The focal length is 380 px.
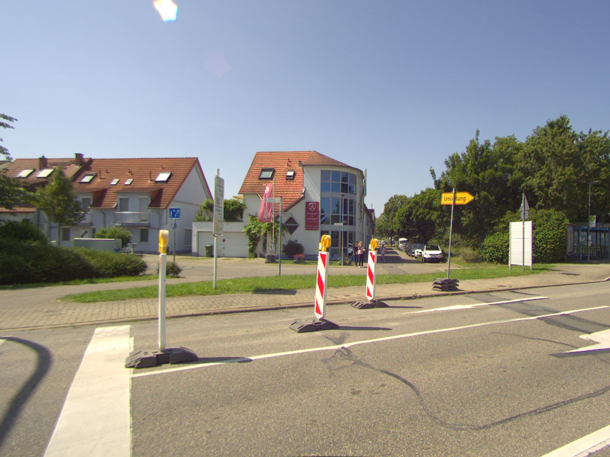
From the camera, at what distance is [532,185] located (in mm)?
25886

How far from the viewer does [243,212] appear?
34.6 m

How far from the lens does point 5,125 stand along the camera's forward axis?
15.2 m

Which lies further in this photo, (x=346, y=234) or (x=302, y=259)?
(x=346, y=234)

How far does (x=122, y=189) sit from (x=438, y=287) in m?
33.5

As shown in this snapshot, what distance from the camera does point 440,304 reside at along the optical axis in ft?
27.0

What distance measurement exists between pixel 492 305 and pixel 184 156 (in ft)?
127

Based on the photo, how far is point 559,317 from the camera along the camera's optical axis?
6812 millimetres

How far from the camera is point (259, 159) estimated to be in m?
37.8

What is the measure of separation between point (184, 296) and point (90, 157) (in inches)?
1633

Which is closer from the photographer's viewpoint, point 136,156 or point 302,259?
point 302,259

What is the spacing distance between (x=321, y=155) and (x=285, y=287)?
26054mm

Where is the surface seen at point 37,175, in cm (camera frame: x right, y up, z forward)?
(-2804, 534, 4164)

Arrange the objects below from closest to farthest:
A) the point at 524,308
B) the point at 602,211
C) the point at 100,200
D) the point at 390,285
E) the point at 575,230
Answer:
the point at 524,308 < the point at 390,285 < the point at 575,230 < the point at 602,211 < the point at 100,200

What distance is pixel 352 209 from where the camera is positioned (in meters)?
35.6

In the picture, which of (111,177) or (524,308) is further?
(111,177)

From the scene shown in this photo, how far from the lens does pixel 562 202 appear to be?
25.4 metres

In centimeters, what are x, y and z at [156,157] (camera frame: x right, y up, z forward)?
(-1603, 742, 4216)

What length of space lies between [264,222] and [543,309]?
25303 mm

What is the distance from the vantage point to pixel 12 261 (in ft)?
43.6

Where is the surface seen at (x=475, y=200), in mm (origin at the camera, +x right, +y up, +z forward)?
(12714, 2038, 27103)

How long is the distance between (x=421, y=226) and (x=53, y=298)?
3492cm

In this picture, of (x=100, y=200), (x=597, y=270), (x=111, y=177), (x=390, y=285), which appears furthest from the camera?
(x=111, y=177)
